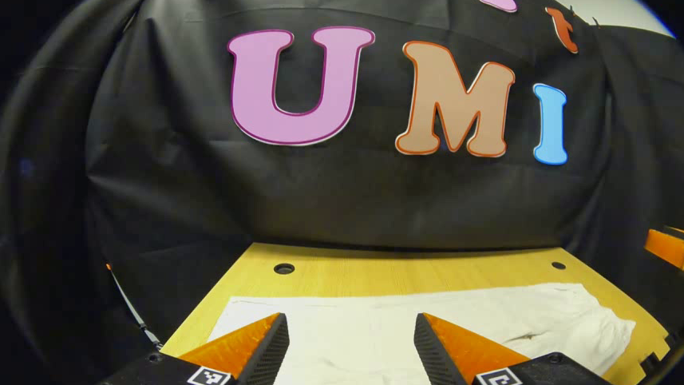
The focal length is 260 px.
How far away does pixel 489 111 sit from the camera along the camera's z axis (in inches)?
19.50

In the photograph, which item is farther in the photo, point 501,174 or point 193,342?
point 501,174

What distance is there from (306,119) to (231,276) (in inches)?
15.54

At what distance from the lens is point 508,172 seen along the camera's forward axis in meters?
0.541

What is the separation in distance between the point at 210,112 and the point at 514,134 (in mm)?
717

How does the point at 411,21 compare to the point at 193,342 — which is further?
the point at 411,21

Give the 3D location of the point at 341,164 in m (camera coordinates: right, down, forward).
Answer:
(-0.002, -0.066, 0.533)

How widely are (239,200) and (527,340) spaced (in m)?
0.667

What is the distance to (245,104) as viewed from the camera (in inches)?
19.07

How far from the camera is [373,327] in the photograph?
13.33 inches

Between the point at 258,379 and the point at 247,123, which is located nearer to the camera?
the point at 258,379

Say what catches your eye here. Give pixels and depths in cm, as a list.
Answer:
- wooden table [404, 274]: 51.8 cm

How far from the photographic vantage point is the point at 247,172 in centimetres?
53.7

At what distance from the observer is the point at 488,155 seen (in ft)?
1.726

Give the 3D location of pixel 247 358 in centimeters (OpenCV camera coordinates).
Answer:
(-4.2, 8.0, 8.3)

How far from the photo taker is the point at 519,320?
0.318 metres

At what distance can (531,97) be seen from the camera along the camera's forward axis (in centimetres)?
48.0

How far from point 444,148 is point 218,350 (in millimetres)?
553
